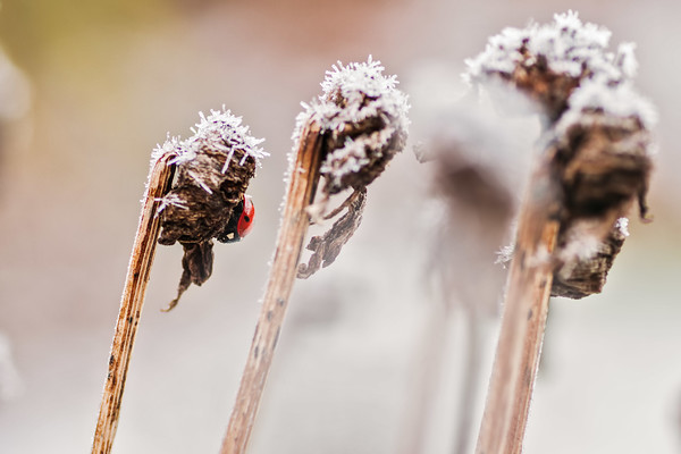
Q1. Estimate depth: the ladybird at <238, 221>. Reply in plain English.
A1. The ladybird at <238, 221> sits 128 mm from the camera.

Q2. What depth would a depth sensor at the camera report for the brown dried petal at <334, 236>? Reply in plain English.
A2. The brown dried petal at <334, 236> appears at a camera distance of 122 mm.

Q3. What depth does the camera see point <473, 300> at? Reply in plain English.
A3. Point <473, 300> appears at a camera distance of 118 mm.

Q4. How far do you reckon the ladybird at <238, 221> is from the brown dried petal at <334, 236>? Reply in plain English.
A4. Taking depth into account, the ladybird at <238, 221> and the brown dried petal at <334, 236> are 15 mm apart.

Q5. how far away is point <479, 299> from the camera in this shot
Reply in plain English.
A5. Measured from the camera, point <479, 299> is 117 mm away.

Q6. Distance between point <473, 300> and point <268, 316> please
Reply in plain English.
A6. The straight-line distance between point <473, 300> and point <268, 316> is 28 mm.

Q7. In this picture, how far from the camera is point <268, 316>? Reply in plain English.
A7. The depth of point <268, 316> is 111 mm.

